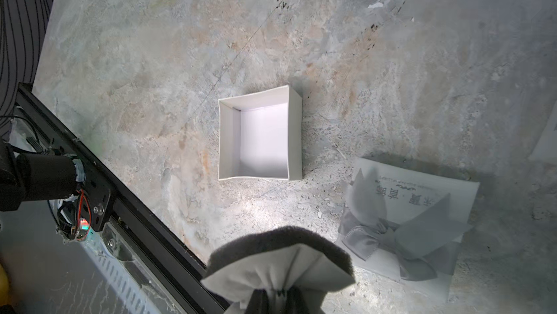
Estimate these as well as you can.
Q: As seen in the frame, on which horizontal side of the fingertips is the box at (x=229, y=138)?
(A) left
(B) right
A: A
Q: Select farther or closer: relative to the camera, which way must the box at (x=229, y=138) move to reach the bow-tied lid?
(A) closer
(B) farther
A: A
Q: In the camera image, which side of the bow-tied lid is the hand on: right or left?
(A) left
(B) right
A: A
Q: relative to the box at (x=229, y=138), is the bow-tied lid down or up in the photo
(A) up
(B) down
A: B
